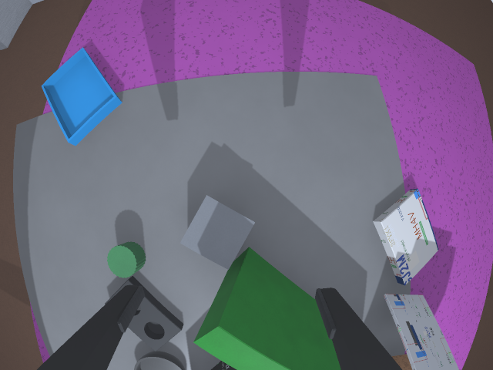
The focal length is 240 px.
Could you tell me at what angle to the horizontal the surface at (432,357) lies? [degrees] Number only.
57

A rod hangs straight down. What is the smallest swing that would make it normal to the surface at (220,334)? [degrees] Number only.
24

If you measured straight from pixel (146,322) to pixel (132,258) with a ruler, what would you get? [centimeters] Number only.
6.2

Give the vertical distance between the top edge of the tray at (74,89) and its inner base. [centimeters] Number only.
1.1

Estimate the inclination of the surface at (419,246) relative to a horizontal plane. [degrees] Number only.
0

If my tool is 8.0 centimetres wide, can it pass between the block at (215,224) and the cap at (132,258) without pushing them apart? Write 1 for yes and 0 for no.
0

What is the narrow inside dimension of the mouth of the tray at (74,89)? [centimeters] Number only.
5.8

